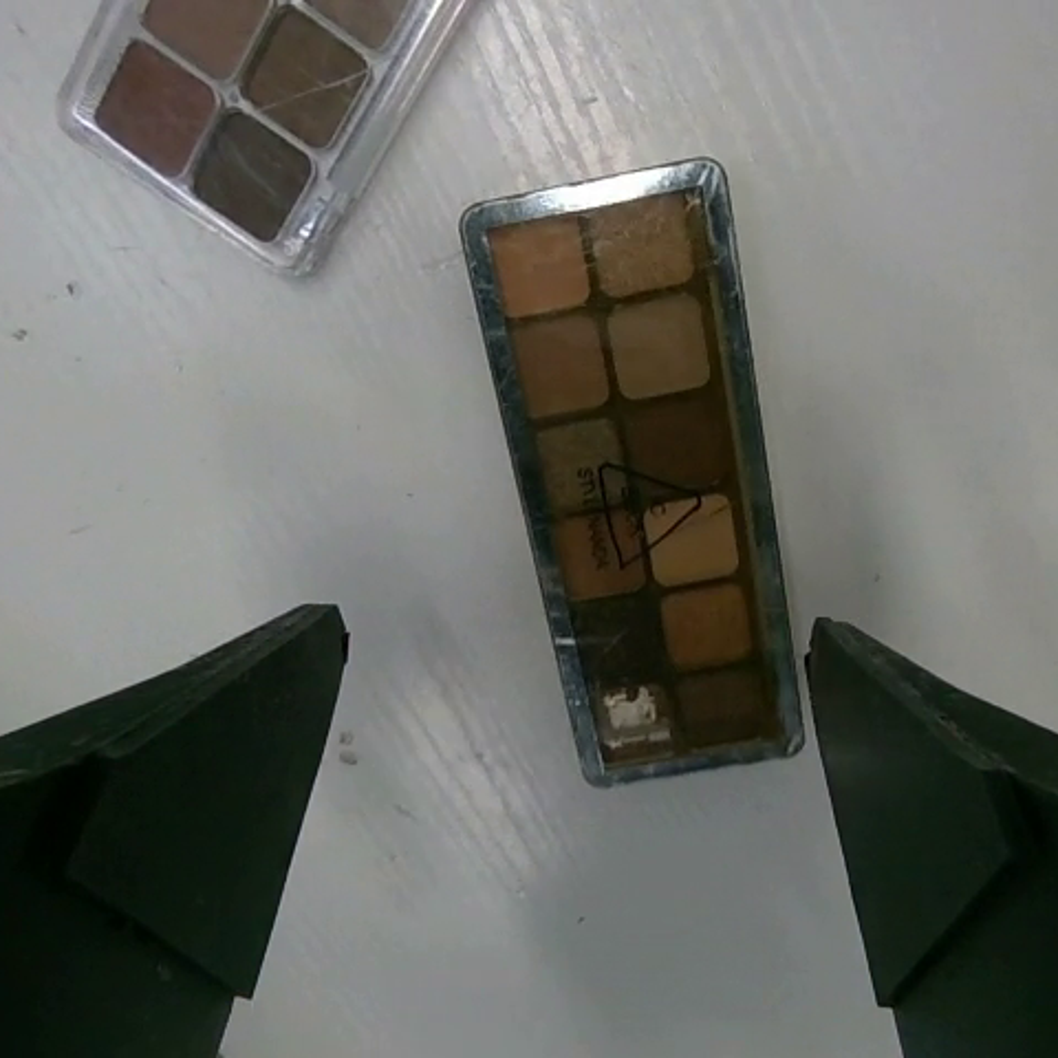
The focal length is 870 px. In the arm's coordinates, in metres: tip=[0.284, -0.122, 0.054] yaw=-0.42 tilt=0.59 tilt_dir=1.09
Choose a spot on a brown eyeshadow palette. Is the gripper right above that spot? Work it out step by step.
Brown eyeshadow palette: at (607, 281)
Spot straight below the gripper: (570, 557)
Error right in the image ≈ 0.008 m
Error up in the image ≈ 0.058 m
Image right, in the arm's axes = (cos(yaw), sin(yaw)) = (cos(-0.42), sin(-0.42)) = (0.913, -0.408)
Image up, in the arm's axes = (-sin(yaw), cos(yaw)) = (0.408, 0.913)
Move = error right · image right + error up · image up = 0.008 · (0.913, -0.408) + 0.058 · (0.408, 0.913) = (0.031, 0.050) m
Target = tip + move = (0.284, -0.122) + (0.031, 0.050) = (0.315, -0.072) m
Distance to move = √(0.031² + 0.050²) = 0.059 m
Lined up (within 0.02 m)? 0.059 ≥ 0.02, so no
